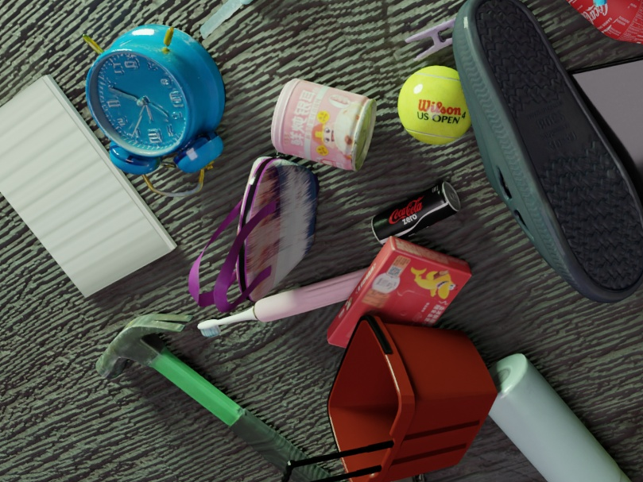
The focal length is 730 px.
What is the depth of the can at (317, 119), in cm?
63.7
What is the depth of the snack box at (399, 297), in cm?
70.6
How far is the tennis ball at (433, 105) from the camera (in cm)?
61.0
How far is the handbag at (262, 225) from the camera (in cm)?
64.1
